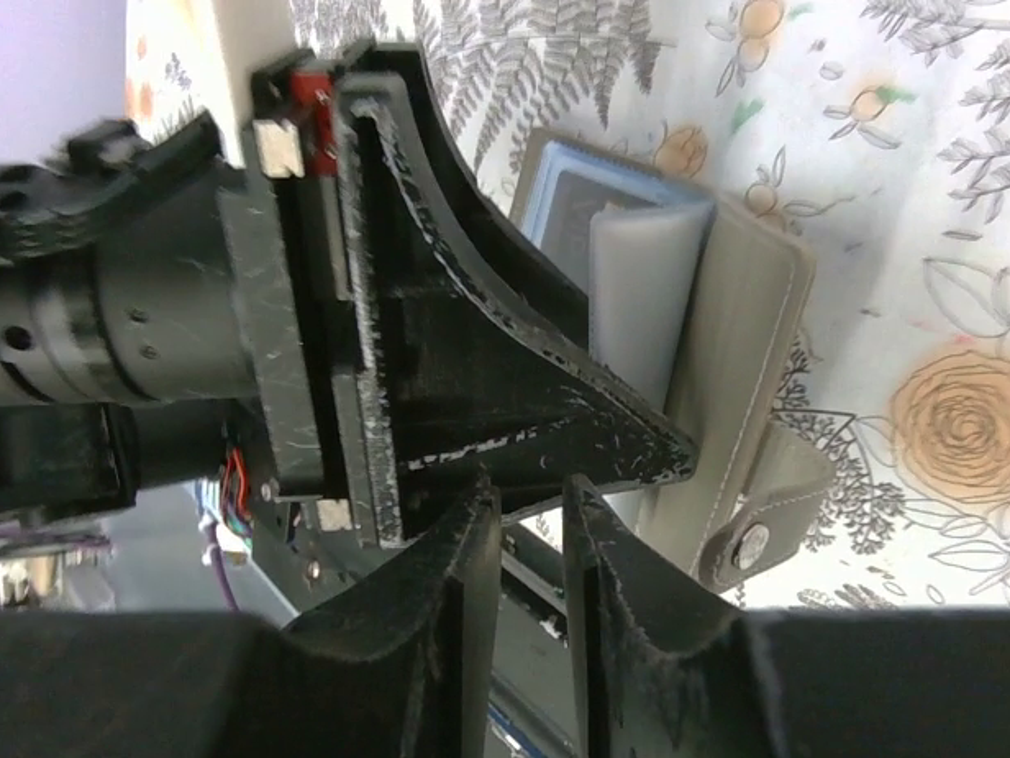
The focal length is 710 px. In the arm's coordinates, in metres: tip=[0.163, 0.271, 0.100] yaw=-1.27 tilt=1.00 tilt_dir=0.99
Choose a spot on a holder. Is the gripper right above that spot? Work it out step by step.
Holder: at (743, 312)
Going straight down, the gripper lands at: (630, 459)
Gap right in the picture: about 0.021 m
Gap up in the picture: about 0.036 m
Picture right, in the arm's axes = (cos(yaw), sin(yaw)) = (cos(-1.27), sin(-1.27)) = (0.296, -0.955)
Picture up, in the arm's axes = (-sin(yaw), cos(yaw)) = (0.955, 0.296)
Move = gap right * picture right + gap up * picture up = 0.021 * (0.296, -0.955) + 0.036 * (0.955, 0.296) = (0.041, -0.009) m
Target = tip + move = (0.163, 0.271) + (0.041, -0.009) = (0.204, 0.262) m
Distance to move = sqrt(0.041^2 + (-0.009)^2) = 0.042 m
Lined up (within 0.02 m)? 0.042 >= 0.02, so no
